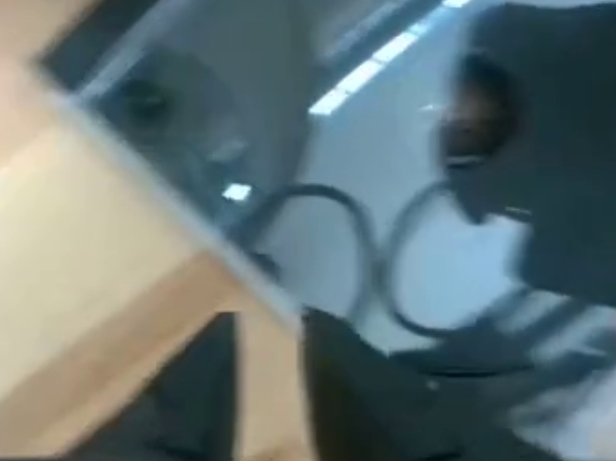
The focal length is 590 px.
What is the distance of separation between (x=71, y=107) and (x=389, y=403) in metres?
0.101

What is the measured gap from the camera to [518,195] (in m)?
0.145

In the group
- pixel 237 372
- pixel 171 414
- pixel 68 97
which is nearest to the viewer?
pixel 171 414

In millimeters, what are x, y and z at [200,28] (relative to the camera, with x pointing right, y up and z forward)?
(-26, 48, 138)

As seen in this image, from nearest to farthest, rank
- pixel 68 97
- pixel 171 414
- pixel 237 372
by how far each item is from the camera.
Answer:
1. pixel 171 414
2. pixel 237 372
3. pixel 68 97

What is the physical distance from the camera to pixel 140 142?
0.133 metres

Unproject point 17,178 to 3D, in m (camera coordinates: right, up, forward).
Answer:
(-0.068, 0.012, 0.128)

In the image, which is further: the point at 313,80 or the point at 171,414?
the point at 313,80

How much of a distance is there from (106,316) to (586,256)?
111 millimetres

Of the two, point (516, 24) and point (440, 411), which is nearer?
point (440, 411)

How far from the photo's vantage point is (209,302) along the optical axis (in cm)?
13.2

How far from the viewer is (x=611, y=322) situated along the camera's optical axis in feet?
0.476

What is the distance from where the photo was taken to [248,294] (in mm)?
133

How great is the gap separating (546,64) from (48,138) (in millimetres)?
119

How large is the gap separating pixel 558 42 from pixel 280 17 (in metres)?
0.067

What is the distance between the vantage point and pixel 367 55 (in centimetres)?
14.3

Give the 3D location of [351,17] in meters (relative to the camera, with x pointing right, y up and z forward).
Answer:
(0.010, 0.051, 0.144)

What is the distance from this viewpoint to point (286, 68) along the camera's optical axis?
0.140 metres

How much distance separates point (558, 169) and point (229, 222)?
78mm

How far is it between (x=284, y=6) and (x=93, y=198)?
64 mm

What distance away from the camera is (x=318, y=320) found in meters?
0.105

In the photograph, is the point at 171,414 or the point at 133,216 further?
the point at 133,216

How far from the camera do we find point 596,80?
15.1 centimetres
